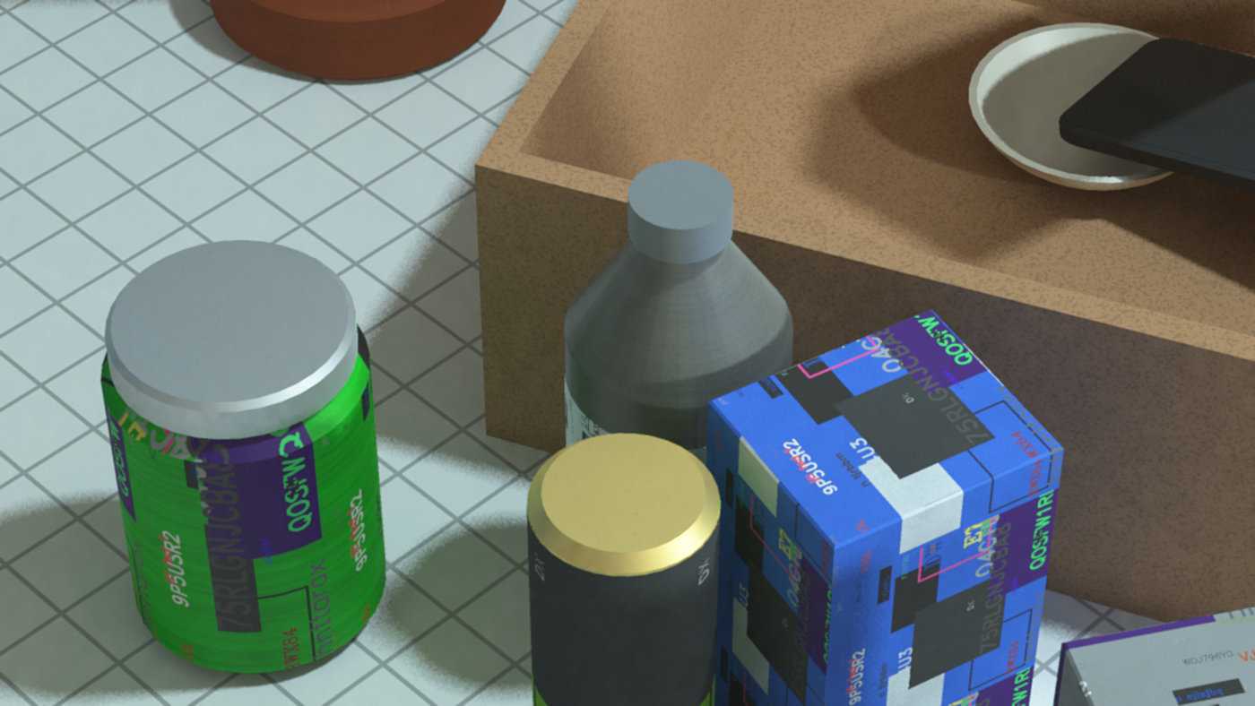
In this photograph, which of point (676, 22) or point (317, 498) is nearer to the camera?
point (317, 498)

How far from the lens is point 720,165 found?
3.860 ft

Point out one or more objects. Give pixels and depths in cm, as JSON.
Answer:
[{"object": "jar", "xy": [245, 455], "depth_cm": 93.2}]

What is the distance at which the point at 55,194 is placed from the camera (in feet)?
3.835

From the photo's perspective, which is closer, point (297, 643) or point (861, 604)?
point (861, 604)

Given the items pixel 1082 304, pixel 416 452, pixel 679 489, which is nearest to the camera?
pixel 679 489

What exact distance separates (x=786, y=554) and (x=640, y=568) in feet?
0.174

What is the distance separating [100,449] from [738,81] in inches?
11.43

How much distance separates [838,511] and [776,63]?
1.243ft

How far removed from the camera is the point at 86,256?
1.145 meters

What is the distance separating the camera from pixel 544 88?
3.359 ft

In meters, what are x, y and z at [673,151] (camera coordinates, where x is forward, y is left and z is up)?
(1.177, -0.017, 0.074)

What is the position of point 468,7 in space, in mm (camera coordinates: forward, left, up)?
(1214, 60, 131)

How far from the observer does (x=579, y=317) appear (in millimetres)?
938

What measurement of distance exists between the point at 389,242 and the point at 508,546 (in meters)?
0.156

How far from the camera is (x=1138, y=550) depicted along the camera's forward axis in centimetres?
100.3

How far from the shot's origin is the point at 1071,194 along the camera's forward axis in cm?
116.5

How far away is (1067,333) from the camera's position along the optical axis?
95.3 centimetres
